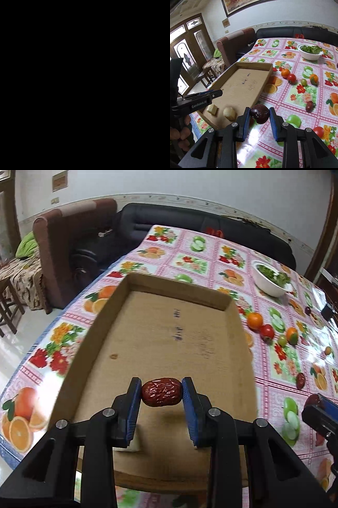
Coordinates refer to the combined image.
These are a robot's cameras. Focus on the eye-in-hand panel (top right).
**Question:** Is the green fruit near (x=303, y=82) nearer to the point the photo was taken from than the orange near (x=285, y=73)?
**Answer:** yep

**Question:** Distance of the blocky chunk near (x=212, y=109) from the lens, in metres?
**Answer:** Roughly 0.226 metres.

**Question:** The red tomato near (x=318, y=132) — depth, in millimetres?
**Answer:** Roughly 101 millimetres from the viewpoint.

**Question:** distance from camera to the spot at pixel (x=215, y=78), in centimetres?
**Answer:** It's roughly 190.2 centimetres from the lens.

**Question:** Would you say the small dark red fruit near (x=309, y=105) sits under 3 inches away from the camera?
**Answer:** nope

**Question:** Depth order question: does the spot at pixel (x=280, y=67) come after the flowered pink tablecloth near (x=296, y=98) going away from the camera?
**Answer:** yep

